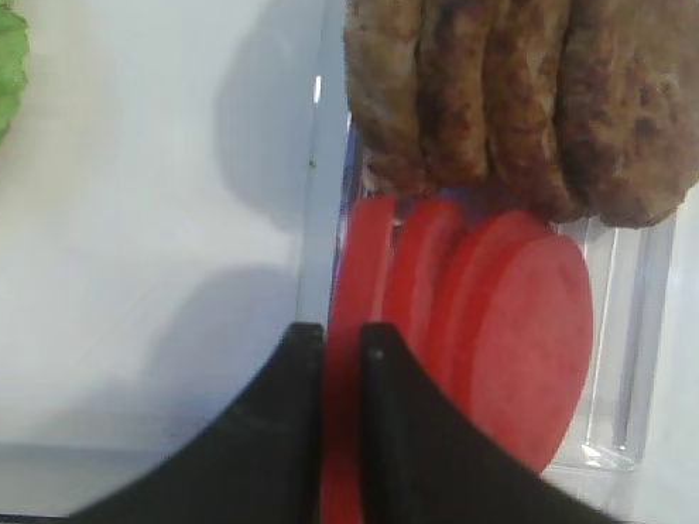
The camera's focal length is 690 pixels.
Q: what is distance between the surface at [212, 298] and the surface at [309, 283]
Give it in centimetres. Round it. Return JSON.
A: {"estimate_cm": 3}
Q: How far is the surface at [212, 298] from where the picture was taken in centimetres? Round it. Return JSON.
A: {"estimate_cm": 23}
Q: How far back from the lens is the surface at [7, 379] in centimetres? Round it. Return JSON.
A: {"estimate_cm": 23}
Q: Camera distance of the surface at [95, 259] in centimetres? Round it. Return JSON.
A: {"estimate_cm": 23}
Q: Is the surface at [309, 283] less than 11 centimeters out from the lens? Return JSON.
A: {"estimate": false}
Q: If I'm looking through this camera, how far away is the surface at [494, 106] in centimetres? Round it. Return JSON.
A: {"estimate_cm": 18}
